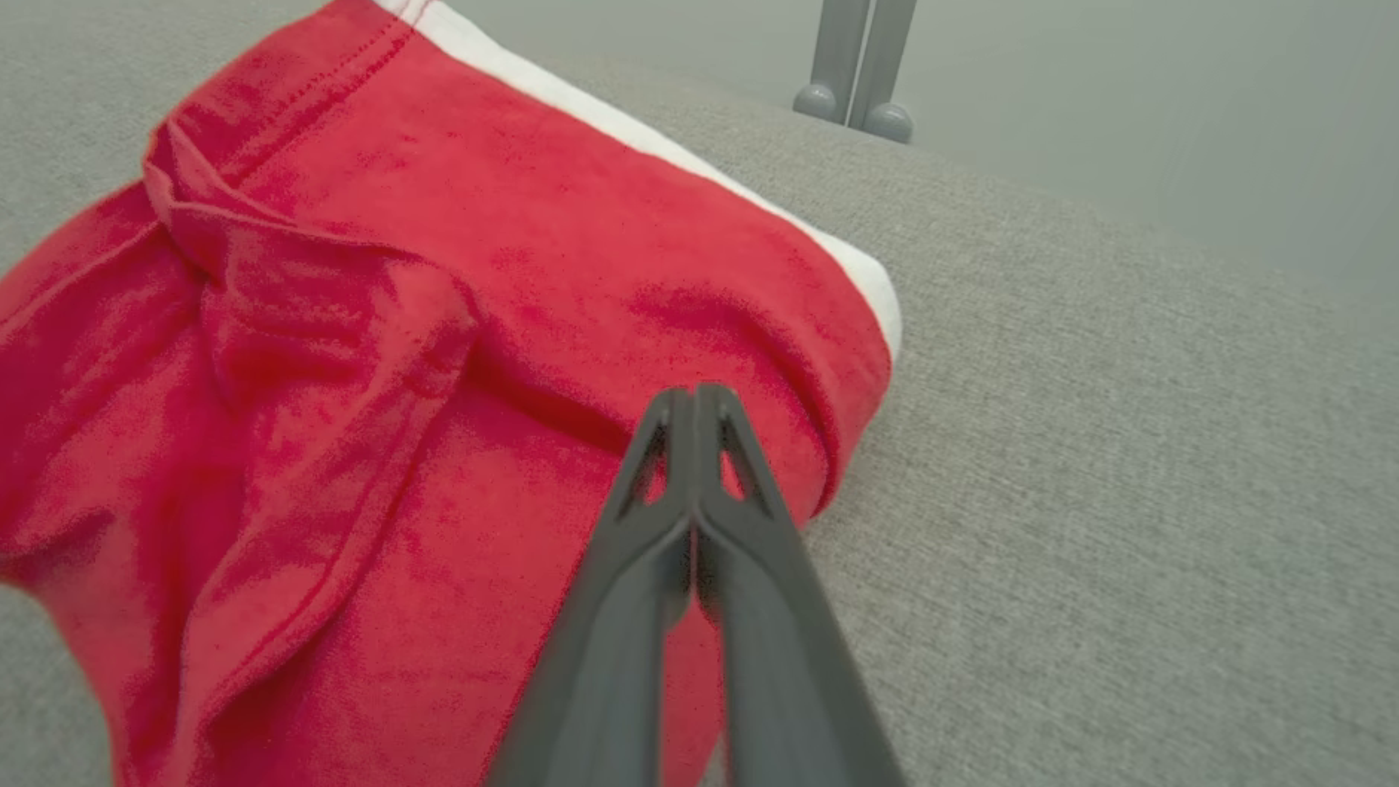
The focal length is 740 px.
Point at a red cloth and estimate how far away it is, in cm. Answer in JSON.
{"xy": [259, 429], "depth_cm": 12.3}
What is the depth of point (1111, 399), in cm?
20.0
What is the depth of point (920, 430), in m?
0.187
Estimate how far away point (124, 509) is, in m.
0.112
